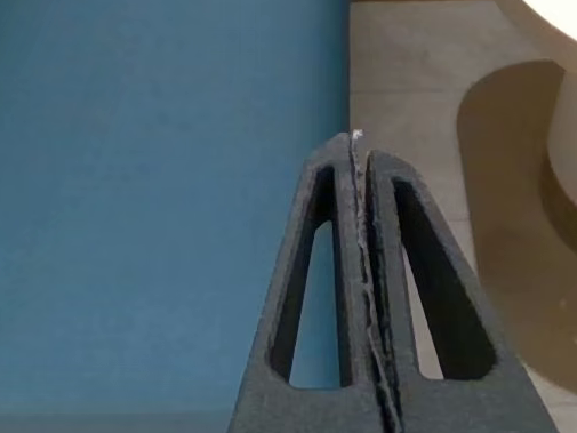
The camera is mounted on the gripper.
> camera to the spot at (456,151) distance pls
Options: 132.0 cm | 29.5 cm | 279.4 cm | 62.4 cm
132.0 cm
> Need depth of the spot at (99,16) from the camera.
Options: 151.0 cm | 80.4 cm
80.4 cm
> Which of these is closer to the viewer: the spot at (78,363) or the spot at (17,75)?
Options: the spot at (78,363) | the spot at (17,75)
the spot at (78,363)
